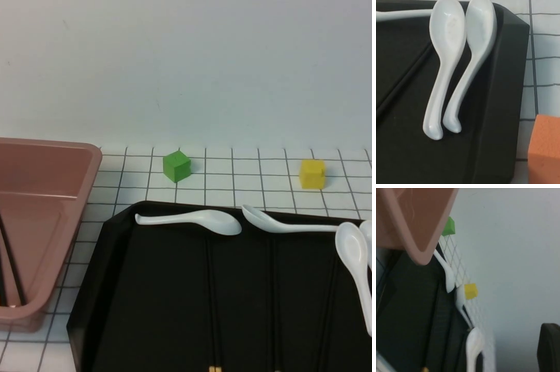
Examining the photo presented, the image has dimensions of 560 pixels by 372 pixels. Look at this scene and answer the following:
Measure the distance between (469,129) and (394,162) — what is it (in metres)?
0.067

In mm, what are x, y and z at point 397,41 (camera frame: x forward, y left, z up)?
(440, 78, 57)

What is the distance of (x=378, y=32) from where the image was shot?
455 millimetres

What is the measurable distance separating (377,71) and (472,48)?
0.330 feet

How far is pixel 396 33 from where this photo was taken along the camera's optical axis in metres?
0.450

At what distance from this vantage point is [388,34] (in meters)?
0.451

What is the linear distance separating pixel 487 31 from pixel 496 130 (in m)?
0.129

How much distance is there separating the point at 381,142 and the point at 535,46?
7.96 inches

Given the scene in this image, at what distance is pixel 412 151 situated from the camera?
0.321 metres

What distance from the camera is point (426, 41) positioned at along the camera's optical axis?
0.433 m

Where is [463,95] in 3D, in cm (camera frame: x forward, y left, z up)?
(33.3, 0.4, -0.3)

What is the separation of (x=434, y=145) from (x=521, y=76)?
0.322ft

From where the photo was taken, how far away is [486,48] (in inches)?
14.68

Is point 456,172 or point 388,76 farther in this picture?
point 388,76

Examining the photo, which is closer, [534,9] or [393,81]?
[393,81]

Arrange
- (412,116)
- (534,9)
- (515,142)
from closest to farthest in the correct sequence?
(515,142) → (412,116) → (534,9)

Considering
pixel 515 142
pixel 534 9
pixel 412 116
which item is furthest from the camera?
pixel 534 9

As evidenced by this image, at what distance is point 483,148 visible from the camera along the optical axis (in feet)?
0.947

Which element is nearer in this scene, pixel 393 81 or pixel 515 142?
pixel 515 142

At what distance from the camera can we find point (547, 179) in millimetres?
282

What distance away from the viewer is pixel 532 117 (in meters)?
0.349

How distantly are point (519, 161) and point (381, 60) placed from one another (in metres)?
0.191

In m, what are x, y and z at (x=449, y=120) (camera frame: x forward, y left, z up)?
(0.320, 0.015, -0.024)
